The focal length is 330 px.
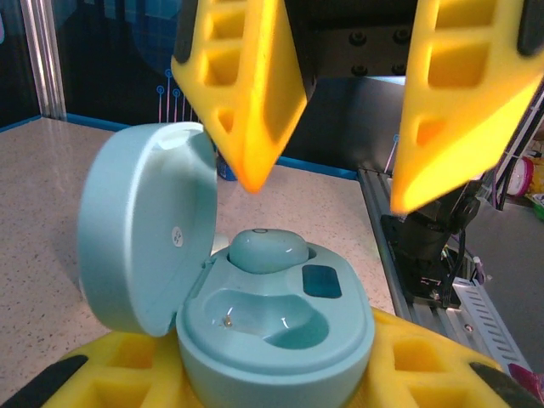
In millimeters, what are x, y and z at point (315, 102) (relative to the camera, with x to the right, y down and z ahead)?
(94, -216, 707)

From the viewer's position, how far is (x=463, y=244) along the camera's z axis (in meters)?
0.469

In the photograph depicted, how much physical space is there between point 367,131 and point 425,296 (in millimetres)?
417

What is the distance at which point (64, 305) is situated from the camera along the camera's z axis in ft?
1.051

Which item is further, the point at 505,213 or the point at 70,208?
the point at 505,213

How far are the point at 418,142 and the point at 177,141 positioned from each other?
0.166 feet

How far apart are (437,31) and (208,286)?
0.237 feet

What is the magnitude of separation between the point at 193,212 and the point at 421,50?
67 mm

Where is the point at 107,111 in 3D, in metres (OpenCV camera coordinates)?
(-0.387, -0.216, 0.773)

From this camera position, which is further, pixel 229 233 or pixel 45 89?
pixel 45 89

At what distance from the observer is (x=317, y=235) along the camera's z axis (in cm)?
50.0

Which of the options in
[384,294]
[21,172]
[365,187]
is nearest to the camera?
[384,294]

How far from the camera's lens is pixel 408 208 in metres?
0.073

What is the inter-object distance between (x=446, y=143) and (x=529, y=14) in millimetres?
28

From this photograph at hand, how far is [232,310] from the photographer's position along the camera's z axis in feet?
0.222

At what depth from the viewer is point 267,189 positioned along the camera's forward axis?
599 millimetres

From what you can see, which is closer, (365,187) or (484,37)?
(484,37)

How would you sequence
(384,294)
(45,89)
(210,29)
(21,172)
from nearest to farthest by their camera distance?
1. (210,29)
2. (384,294)
3. (21,172)
4. (45,89)

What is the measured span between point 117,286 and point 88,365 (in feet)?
0.075

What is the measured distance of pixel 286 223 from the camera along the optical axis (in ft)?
1.689

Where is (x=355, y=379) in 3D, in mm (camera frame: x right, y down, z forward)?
(14, 30, 56)

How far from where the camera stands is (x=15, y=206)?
1.441 feet

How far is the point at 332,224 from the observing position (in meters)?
0.534
